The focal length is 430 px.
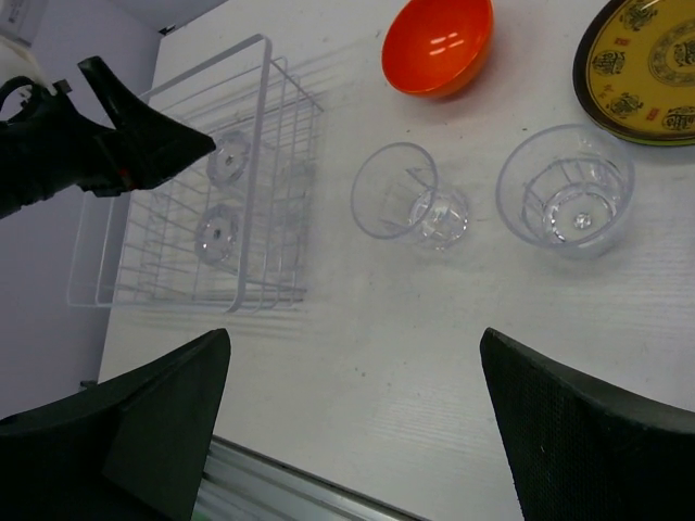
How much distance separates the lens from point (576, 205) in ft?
1.114

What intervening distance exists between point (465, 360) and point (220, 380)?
287mm

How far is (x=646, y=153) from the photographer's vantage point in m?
0.325

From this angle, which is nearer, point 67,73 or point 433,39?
point 433,39

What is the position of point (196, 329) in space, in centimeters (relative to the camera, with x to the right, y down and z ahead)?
(-23.3, 9.1, 62.0)

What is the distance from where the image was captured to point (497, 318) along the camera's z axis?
1.219ft

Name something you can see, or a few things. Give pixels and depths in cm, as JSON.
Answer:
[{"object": "orange bowl", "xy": [437, 46], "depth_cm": 42.8}]

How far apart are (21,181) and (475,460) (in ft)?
1.321

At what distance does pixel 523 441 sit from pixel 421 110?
0.405 metres

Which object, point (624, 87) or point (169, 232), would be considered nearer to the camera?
point (624, 87)

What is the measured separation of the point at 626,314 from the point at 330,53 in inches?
17.96

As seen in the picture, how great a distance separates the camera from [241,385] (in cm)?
54.6

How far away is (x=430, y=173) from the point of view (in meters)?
0.384

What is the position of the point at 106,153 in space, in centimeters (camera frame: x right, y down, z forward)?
(-19.2, -8.7, 32.5)

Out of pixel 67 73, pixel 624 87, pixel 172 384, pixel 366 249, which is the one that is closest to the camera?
pixel 172 384

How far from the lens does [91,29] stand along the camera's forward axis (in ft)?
2.615

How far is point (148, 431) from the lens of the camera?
0.297ft

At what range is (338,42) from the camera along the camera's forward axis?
1.792 ft
